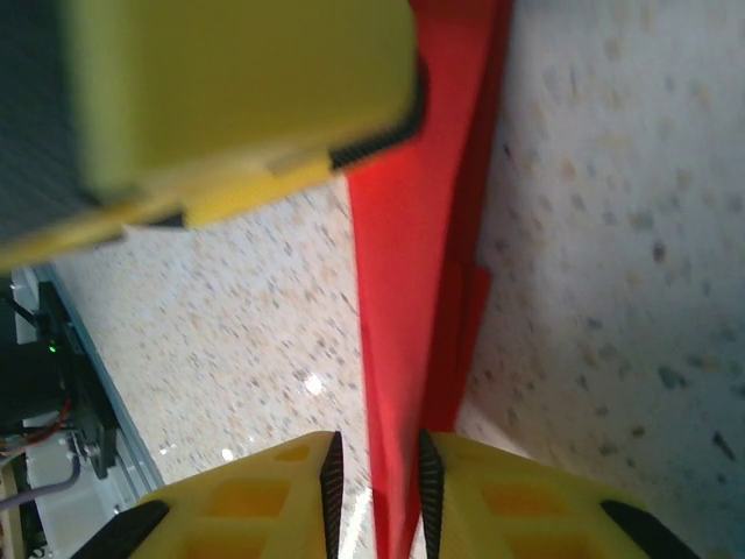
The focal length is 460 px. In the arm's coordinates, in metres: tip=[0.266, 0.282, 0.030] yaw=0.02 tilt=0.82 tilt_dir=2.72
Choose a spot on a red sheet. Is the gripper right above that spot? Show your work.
Red sheet: pixel (417, 197)
Going straight down, the gripper lands at: (437, 422)
Error right in the image ≈ -0.007 m
Error up in the image ≈ 0.052 m
Image right, in the arm's axes = (cos(yaw), sin(yaw)) = (cos(0.02), sin(0.02)) = (1.000, 0.020)
Image up, in the arm's axes = (-sin(yaw), cos(yaw)) = (-0.020, 1.000)
Move = error right * image right + error up * image up = -0.007 * (1.000, 0.020) + 0.052 * (-0.020, 1.000) = (-0.008, 0.052) m
Target = tip + move = (0.266, 0.282) + (-0.008, 0.052) = (0.258, 0.334) m
Distance to move = sqrt((-0.008)^2 + 0.052^2) = 0.053 m
Lined up (within 0.02 m)? 0.053 >= 0.02, so no
